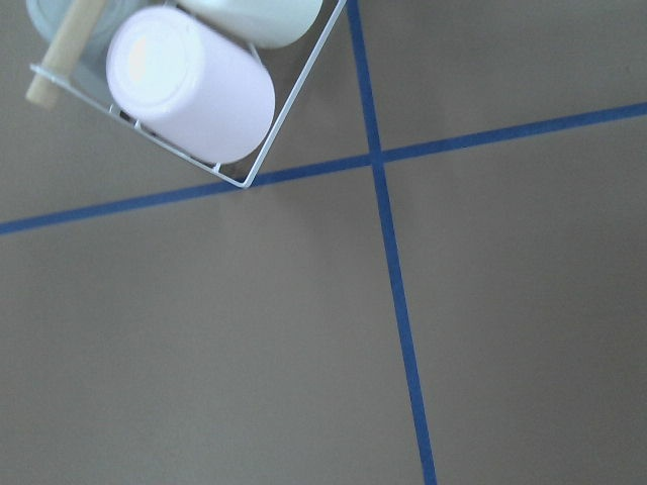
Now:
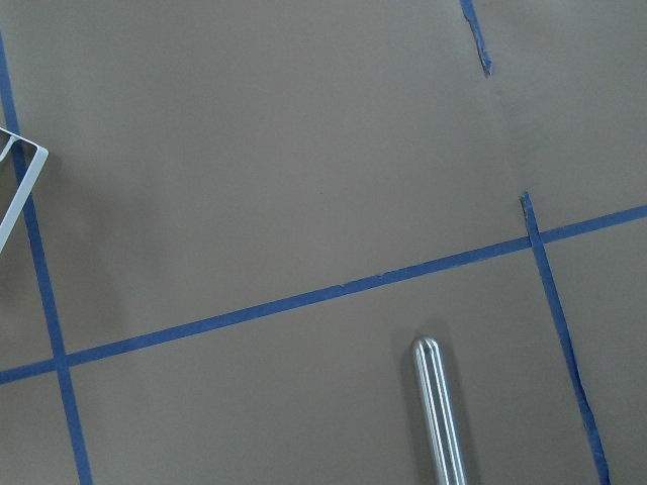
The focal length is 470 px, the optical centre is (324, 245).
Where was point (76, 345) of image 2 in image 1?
[392, 142]
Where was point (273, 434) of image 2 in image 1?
[587, 244]
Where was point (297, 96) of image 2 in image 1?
out of view
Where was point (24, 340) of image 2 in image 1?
[342, 134]
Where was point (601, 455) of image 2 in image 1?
out of view
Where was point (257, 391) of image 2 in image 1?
[573, 200]
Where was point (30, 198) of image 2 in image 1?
out of view
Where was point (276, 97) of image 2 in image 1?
out of view
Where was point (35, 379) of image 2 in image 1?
[351, 172]
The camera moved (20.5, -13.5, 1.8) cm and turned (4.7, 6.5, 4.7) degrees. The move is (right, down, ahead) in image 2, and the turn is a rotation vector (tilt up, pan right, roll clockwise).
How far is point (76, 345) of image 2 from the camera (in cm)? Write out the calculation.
Same point in image 1: (392, 142)
Lens distortion: small
With the camera's turn undone = (392, 142) rotated by (-4.7, -6.5, -4.7) degrees = (331, 180)
Parallax in x = 331 - 76 = 255 px
Pixels from centre = 331 - 324 = 7 px
Depth = (focal length * move right - pixels from centre * move ahead) / parallax = (470 * 20.5 - 7 * 1.8) / 255 = (9635 - 12.6) / 255 = 9622.4 / 255 = 37.7 cm
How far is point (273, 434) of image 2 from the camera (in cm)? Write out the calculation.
Same point in image 1: (587, 244)
Lens distortion: small
With the camera's turn undone = (587, 244) rotated by (-4.7, -6.5, -4.7) degrees = (522, 263)
Parallax in x = 522 - 273 = 249 px
Pixels from centre = 522 - 324 = 198 px
Depth = (focal length * move right - pixels from centre * move ahead) / parallax = (470 * 20.5 - 198 * 1.8) / 249 = (9635 - 356.4) / 249 = 9278.6 / 249 = 37.3 cm
